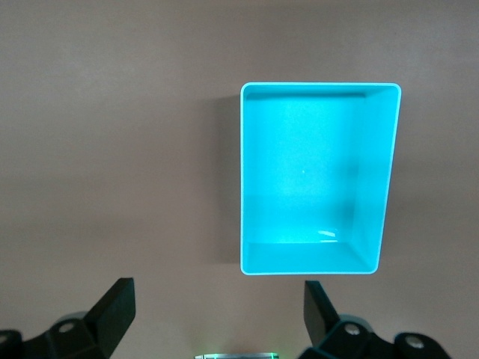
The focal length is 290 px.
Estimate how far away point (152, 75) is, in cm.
46.8
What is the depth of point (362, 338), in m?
0.10
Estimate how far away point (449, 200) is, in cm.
51.7
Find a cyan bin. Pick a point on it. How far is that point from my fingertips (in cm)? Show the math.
Where the fingertips would meet: at (222, 286), depth ≈ 16.4 cm
Cyan bin: at (370, 179), depth ≈ 47.1 cm
Forward = object depth - fingertip depth = 47.1 - 16.4 = 30.7 cm
Right of the fingertips ≈ 22.2 cm
Down from the fingertips ≈ -6.1 cm
Distance = √(forward² + right² + down²) = √(30.7² + 22.2² + (-6.1)²) = 38.4 cm
